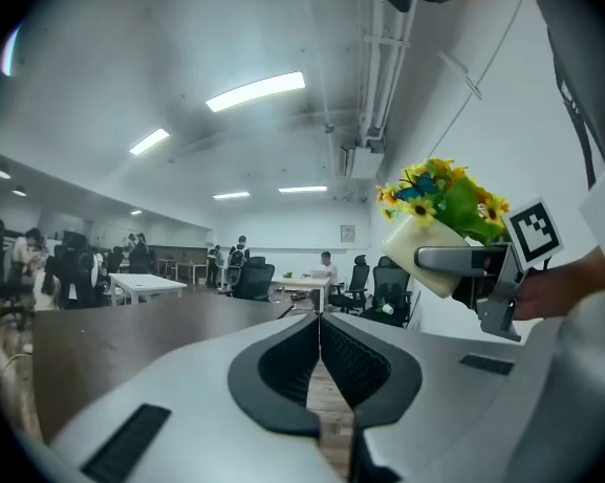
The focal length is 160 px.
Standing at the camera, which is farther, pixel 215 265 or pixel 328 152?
pixel 215 265

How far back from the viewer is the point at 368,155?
2.267 meters

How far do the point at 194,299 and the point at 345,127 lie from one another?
303.3 cm

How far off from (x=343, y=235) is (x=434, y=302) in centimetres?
351.2

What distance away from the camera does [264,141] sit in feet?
9.184

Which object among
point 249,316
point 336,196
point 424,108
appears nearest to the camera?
point 249,316

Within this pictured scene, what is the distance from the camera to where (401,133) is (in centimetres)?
177.0

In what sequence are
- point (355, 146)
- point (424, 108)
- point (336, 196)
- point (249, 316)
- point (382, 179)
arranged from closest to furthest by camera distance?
point (249, 316)
point (424, 108)
point (355, 146)
point (382, 179)
point (336, 196)

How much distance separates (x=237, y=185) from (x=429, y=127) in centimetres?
488.3

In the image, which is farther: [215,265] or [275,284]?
[215,265]

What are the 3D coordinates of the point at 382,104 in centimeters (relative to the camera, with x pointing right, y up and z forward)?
(82.1, 147.5, 123.4)

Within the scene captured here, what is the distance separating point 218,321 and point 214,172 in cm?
434.1

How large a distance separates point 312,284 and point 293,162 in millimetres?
2792

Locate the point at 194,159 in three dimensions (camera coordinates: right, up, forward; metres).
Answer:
(-2.662, 1.970, 3.233)

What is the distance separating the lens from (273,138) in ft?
8.899

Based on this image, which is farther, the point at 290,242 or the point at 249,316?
the point at 290,242

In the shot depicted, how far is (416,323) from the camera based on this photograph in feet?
5.280

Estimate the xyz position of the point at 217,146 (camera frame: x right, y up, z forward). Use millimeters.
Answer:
(-1824, 1998, 2856)

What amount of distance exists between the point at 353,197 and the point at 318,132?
2.522 m

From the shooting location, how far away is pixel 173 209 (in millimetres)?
3952

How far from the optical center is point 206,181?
4297mm

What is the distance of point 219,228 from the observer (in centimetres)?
545.1

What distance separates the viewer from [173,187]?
12.660 ft
